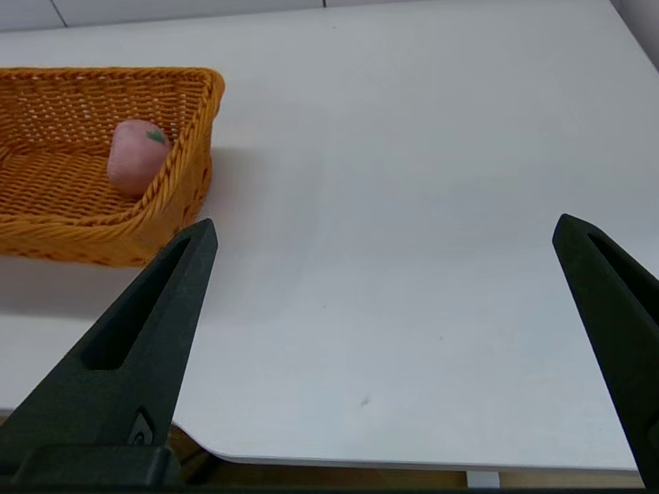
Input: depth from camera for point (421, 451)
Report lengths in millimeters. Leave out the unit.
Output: 251
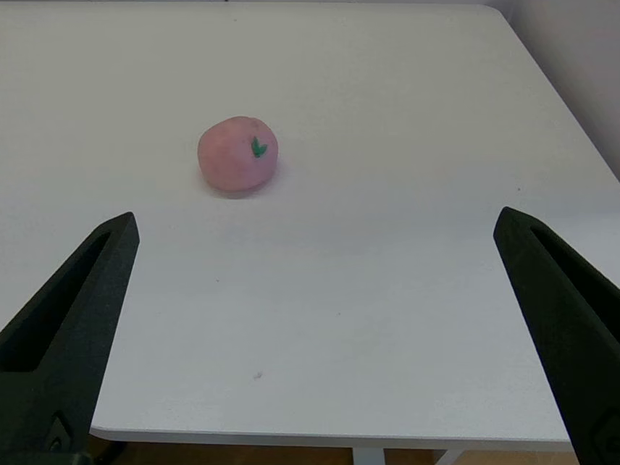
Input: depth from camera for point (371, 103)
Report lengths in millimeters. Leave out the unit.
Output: 490
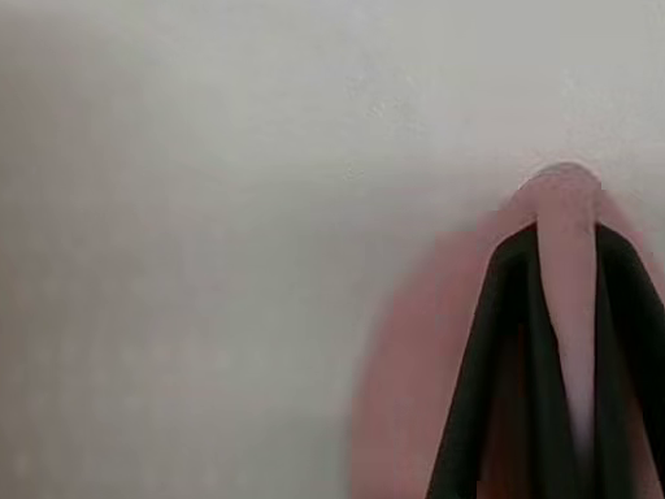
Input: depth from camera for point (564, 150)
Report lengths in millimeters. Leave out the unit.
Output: 194
